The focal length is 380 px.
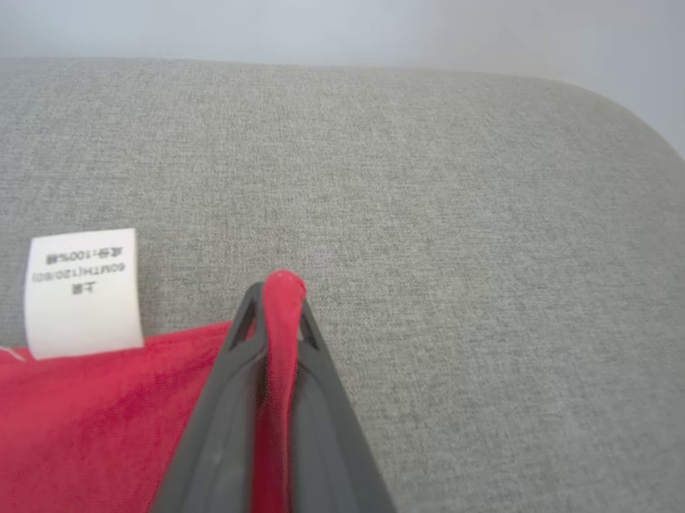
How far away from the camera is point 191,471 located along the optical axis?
0.05 meters

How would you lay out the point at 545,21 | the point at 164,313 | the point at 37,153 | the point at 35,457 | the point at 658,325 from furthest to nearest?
the point at 545,21 > the point at 658,325 > the point at 37,153 > the point at 164,313 > the point at 35,457

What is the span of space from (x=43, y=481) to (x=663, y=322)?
0.682ft

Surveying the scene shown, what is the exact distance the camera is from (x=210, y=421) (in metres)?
0.06

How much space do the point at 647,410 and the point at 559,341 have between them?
0.03m

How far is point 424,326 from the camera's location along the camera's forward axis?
4.98 inches

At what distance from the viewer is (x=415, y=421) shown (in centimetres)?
10.9

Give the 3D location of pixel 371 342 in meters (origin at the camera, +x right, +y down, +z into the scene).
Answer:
(0.009, 0.027, 0.118)

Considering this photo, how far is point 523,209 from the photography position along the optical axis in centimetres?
17.4

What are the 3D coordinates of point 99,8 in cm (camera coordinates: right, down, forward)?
(-19.7, -20.4, 27.3)

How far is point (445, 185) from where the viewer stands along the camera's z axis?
0.17m

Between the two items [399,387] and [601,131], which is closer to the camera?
[399,387]

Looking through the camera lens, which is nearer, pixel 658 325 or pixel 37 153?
pixel 37 153

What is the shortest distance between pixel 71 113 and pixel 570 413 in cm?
22.0

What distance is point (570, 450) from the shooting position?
0.12 metres

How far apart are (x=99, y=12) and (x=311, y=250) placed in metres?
0.31

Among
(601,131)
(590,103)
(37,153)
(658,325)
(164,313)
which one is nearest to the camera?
(164,313)

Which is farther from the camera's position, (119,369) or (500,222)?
(500,222)

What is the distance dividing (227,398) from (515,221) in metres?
0.14

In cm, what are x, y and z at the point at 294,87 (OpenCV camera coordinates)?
(-2.5, -9.0, 19.7)

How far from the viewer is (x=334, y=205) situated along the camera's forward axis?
5.83 inches

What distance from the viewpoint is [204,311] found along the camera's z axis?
0.11 metres

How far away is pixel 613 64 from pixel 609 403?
1.401ft
